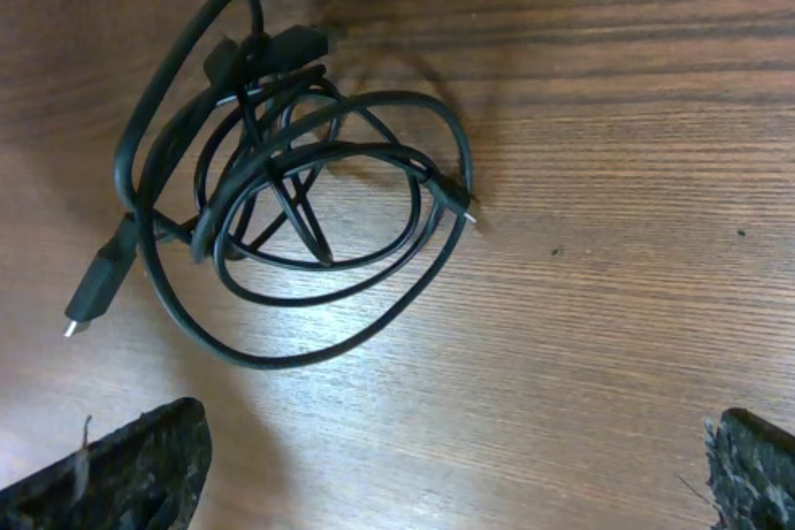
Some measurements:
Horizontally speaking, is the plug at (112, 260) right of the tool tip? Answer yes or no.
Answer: no
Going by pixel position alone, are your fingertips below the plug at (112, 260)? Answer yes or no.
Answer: Yes.
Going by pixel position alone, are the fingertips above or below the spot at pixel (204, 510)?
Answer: In the picture, the fingertips are above the spot at pixel (204, 510).
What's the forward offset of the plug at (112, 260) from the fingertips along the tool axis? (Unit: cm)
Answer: The plug at (112, 260): 6 centimeters.
